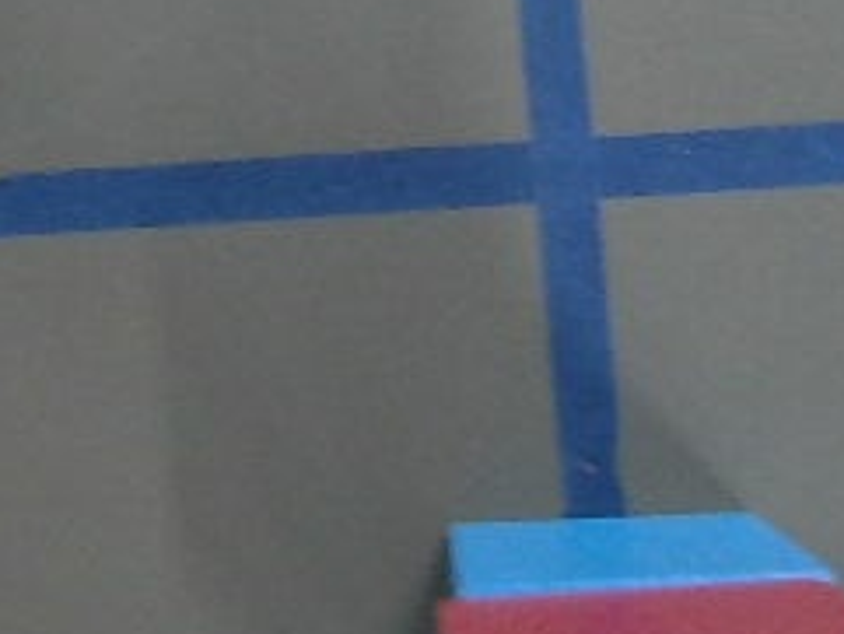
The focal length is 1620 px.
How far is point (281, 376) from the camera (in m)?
0.258
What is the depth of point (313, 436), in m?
0.257
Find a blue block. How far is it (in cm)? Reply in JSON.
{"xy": [681, 551], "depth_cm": 22.7}
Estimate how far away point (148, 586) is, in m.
0.256
